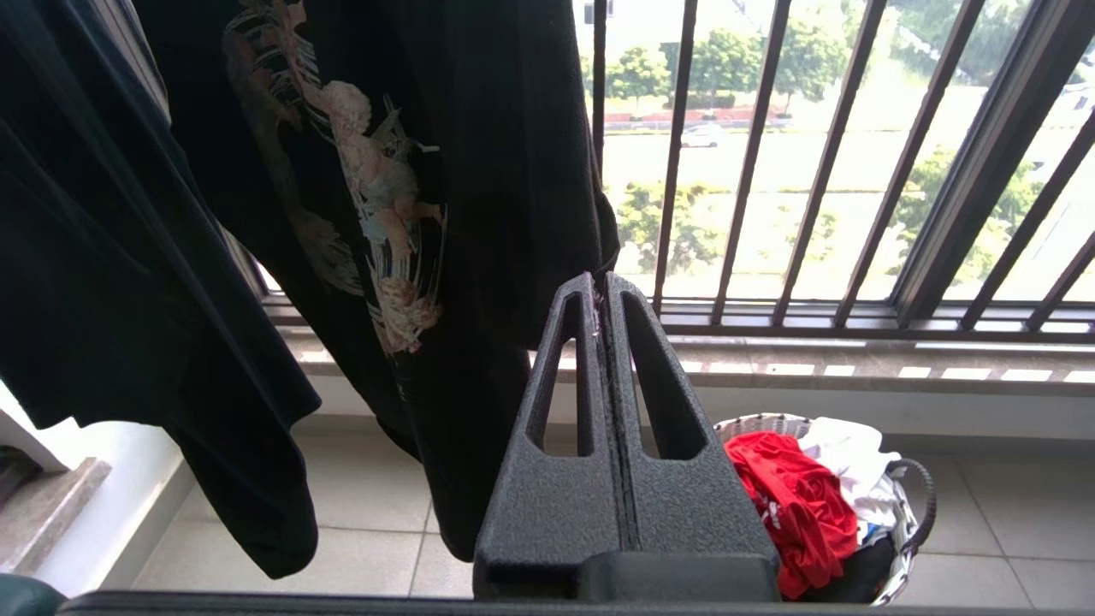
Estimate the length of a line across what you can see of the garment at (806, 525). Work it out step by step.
Real size ≈ 23.9 cm
Opposite edges: (770, 432), (828, 582)
Size in pixels = √((828 - 770)² + (582 - 432)²) = 161 px
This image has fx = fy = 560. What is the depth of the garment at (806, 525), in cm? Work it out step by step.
Distance = focal length · real size / size in pixels = 560 · 23.9 / 161 = 83.1 cm
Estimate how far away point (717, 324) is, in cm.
114.0
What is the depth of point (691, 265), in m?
1.113
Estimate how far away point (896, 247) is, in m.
1.070
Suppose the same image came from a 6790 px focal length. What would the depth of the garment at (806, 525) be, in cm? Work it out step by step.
Distance = focal length · real size / size in pixels = 6790 · 23.9 / 161 = 1008.0 cm
